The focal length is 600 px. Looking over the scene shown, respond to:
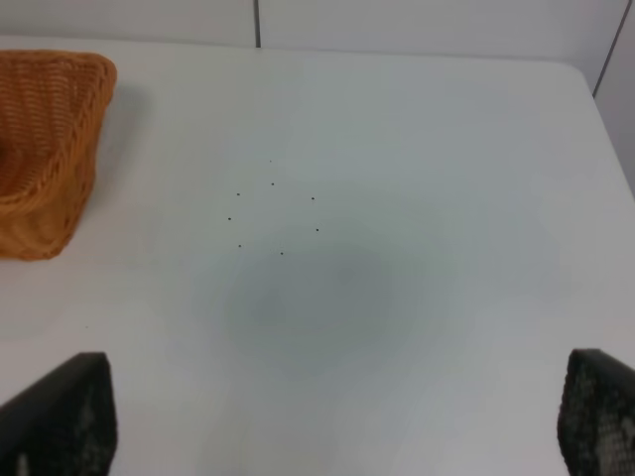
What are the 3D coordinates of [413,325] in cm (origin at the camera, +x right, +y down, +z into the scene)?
(7.0, 6.0, 42.8)

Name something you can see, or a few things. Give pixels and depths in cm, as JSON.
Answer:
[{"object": "basket", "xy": [45, 138], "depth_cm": 56.1}]

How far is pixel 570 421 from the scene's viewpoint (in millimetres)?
118

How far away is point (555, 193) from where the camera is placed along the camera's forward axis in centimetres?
51.5

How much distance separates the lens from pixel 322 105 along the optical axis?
61.5 cm

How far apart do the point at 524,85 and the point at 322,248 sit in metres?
0.305

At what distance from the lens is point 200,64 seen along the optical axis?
67.9 centimetres

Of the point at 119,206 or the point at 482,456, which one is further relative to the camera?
the point at 119,206

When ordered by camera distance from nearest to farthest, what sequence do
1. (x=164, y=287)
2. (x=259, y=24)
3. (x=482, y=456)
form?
(x=482, y=456) < (x=164, y=287) < (x=259, y=24)

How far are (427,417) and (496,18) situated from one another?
0.463 metres

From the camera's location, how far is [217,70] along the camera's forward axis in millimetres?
668

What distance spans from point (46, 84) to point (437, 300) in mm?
391

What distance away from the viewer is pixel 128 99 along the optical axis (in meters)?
0.637

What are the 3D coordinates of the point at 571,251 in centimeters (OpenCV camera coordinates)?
(20.0, 0.7, 47.0)

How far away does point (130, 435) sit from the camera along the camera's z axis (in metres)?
0.377

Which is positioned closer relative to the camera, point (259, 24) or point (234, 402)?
point (234, 402)

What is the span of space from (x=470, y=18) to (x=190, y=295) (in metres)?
0.436

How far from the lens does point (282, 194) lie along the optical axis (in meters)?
0.526
